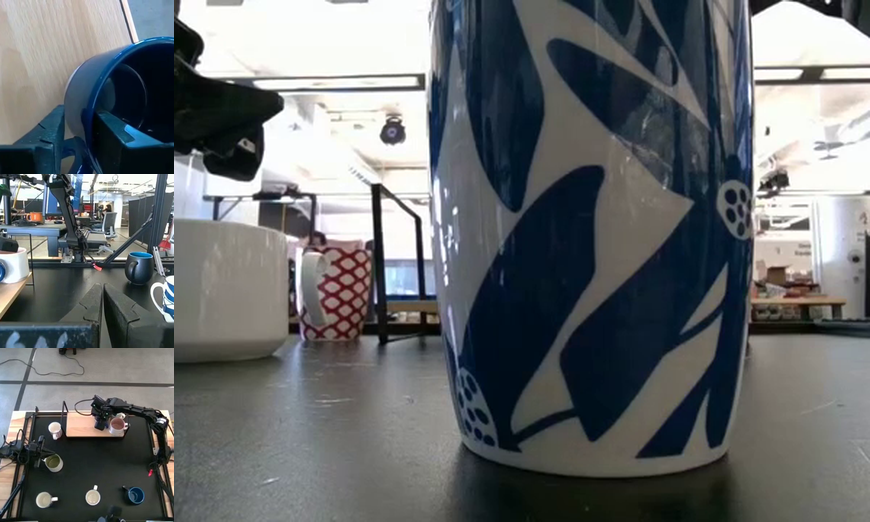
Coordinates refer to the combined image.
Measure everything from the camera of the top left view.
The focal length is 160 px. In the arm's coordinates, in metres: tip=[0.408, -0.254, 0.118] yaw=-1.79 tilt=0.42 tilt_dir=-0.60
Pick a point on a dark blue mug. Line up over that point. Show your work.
Dark blue mug: pixel (144, 92)
Going straight down, the gripper lands at: (80, 114)
Offset right in the image ≈ 0.077 m
Offset up in the image ≈ 0.015 m
Image right, in the arm's axes = (cos(yaw), sin(yaw)) = (cos(-1.79), sin(-1.79)) = (-0.217, -0.976)
Image up, in the arm's axes = (-sin(yaw), cos(yaw)) = (0.976, -0.217)
Move = offset right * image right + offset up * image up = 0.077 * (-0.217, -0.976) + 0.015 * (0.976, -0.217) = (-0.002, -0.078) m
Goal = tip + move = (0.408, -0.254) + (-0.002, -0.078) = (0.406, -0.332) m
Length of the move = sqrt((-0.002)^2 + (-0.078)^2) = 0.078 m
Already lined up (within 0.02 m)? 0.078 >= 0.02, so no
